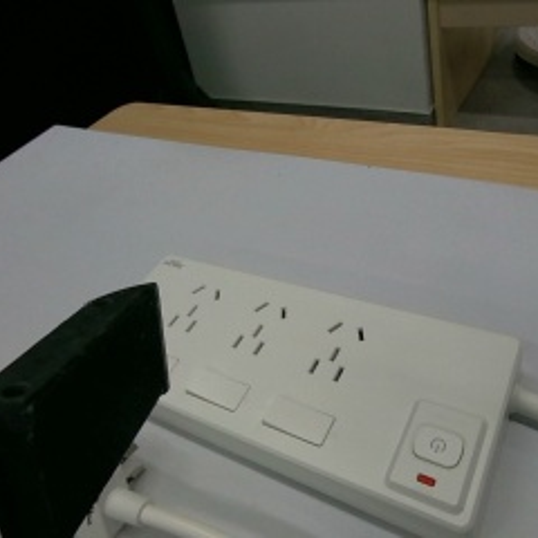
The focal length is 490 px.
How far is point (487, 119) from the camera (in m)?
1.54
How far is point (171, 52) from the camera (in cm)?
139.6
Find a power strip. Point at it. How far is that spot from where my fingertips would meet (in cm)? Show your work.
Where the fingertips would meet: pixel (378, 297), depth ≈ 11.2 cm
Power strip: pixel (348, 391), depth ≈ 20.9 cm
Ahead = object depth - fingertip depth = 20.9 - 11.2 = 9.7 cm
Right of the fingertips ≈ -0.5 cm
Down from the fingertips ≈ 4.6 cm
Distance = √(ahead² + right² + down²) = √(9.7² + (-0.5)² + 4.6²) = 10.7 cm
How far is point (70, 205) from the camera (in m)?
0.42
